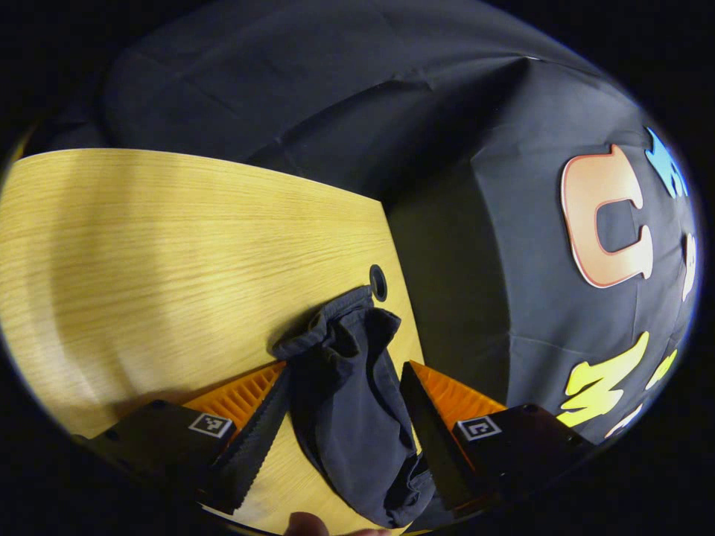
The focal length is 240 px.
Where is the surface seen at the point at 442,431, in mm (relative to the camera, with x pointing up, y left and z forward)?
(-74, -34, 70)

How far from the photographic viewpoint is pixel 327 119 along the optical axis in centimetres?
42.1

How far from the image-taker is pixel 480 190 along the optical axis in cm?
41.2

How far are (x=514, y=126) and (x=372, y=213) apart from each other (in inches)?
15.49

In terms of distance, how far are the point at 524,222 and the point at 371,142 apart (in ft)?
1.264

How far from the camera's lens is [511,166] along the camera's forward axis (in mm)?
376

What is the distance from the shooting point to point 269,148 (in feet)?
1.491

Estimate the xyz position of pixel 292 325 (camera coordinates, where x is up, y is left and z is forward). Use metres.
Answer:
(-0.054, 0.054, 0.188)

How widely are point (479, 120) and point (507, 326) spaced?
503mm

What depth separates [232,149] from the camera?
0.405 meters

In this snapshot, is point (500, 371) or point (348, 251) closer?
point (348, 251)

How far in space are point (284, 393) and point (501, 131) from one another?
58.4cm

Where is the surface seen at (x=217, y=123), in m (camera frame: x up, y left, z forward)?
(0.332, 0.279, 0.334)

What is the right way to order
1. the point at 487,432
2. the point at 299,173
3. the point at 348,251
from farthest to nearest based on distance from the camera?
the point at 299,173 → the point at 348,251 → the point at 487,432

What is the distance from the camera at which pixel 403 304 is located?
49.1 centimetres

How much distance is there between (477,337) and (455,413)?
0.460 m

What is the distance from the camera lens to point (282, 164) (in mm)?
512

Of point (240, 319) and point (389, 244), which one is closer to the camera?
point (240, 319)

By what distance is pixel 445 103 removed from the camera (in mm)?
377

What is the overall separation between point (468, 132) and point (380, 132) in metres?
0.194

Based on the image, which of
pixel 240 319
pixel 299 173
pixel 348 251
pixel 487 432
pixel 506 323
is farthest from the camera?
pixel 299 173

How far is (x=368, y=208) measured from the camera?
454 millimetres
